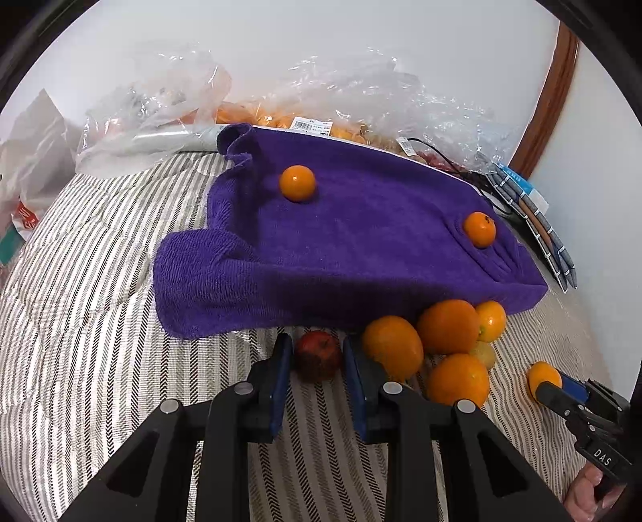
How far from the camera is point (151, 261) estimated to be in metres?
0.140

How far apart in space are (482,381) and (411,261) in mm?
114

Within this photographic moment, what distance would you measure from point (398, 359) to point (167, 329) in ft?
0.386

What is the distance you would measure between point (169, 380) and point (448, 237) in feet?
0.905

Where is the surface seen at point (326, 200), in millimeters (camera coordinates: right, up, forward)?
(8, 70, 217)

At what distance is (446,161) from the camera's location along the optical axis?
363 mm

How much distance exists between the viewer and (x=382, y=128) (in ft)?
1.115

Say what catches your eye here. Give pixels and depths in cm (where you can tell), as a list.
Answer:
- black cable [442,155]
- purple towel [361,241]: 19.4 cm
- small red apple [318,354]: 11.1 cm

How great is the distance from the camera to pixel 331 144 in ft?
0.832

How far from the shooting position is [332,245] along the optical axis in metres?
0.182

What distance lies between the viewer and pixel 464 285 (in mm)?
141

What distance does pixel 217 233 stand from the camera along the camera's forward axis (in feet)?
0.360

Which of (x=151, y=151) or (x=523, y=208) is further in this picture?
(x=523, y=208)

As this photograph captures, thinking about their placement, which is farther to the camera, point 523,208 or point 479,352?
point 523,208

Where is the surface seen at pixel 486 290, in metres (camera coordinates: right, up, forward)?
(0.123, -0.009, 0.149)

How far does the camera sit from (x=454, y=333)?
12.1cm

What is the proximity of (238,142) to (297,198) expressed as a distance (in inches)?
2.73

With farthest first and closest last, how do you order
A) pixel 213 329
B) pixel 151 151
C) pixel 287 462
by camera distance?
pixel 151 151, pixel 213 329, pixel 287 462
